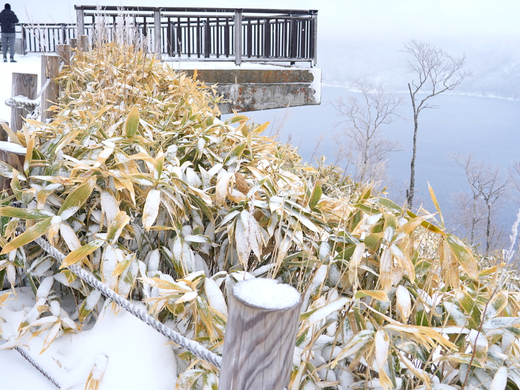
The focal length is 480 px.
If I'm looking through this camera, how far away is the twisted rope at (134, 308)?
2.08 m
